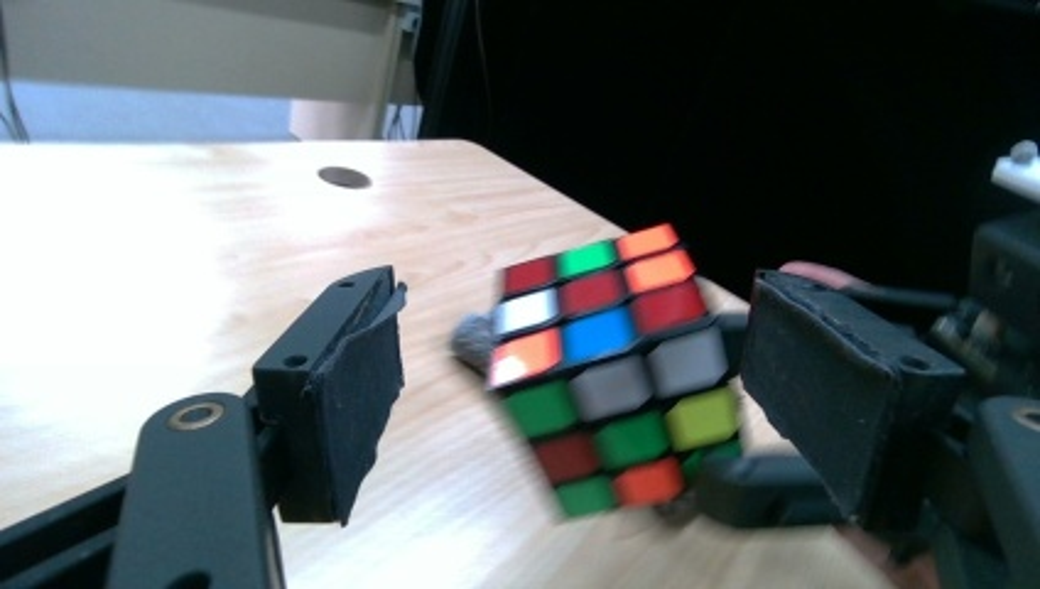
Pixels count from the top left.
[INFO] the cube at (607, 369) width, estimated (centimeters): 6
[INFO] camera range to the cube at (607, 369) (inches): 5
